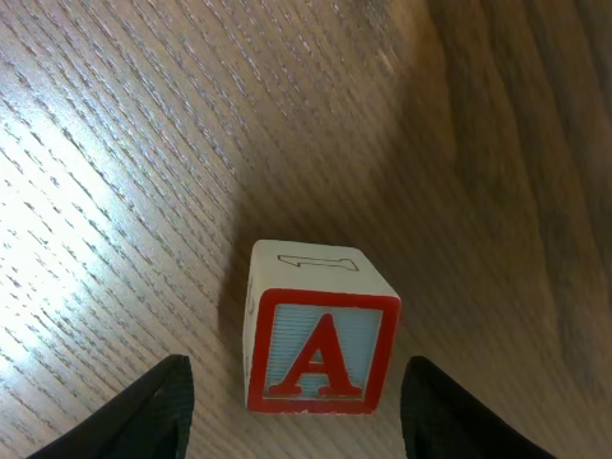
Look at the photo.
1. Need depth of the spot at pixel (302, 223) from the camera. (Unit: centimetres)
Depth: 11.1 centimetres.
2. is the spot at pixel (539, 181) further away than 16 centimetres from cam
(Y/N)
N
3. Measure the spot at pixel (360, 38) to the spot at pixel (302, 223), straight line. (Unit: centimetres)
They're about 4.8 centimetres apart.
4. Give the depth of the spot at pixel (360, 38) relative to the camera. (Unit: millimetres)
Roughly 99 millimetres from the viewpoint.
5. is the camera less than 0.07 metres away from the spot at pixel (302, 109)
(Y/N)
N
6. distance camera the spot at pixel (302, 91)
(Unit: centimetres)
I'd estimate 10.1 centimetres.
